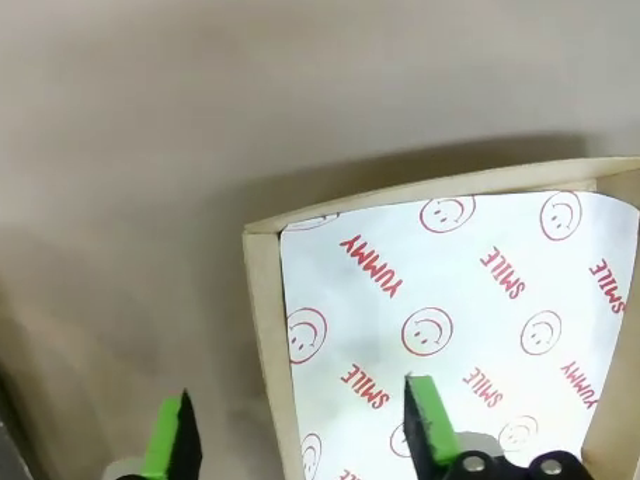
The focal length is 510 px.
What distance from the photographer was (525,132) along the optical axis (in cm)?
15.5

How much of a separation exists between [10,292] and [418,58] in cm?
15.5

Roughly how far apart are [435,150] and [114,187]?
0.328 feet

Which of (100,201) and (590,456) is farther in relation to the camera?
(590,456)

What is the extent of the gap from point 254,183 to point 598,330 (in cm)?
14.0

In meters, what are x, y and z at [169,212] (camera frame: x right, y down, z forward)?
(-0.046, -0.008, 0.151)

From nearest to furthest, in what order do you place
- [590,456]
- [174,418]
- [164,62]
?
[174,418] → [164,62] → [590,456]

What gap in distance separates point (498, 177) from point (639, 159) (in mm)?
49

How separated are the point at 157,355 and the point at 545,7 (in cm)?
17.4

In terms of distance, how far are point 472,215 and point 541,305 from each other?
4.5 centimetres

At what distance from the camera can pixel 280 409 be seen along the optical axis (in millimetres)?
154

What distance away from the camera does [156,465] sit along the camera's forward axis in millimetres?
100

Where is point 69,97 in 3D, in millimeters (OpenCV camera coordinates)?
(-77, -44, 139)

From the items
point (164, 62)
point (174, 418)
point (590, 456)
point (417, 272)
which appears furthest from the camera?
point (590, 456)

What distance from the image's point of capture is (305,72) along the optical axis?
145 millimetres

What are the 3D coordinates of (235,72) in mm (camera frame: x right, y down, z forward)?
(-25, -50, 143)

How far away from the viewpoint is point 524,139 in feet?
0.510

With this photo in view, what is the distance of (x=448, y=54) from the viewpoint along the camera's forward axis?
147 mm

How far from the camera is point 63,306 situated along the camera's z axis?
154 millimetres

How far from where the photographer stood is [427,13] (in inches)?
5.66

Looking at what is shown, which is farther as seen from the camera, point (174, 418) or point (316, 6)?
point (316, 6)

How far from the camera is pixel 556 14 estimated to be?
14.7cm

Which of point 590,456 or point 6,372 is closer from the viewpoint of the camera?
point 6,372
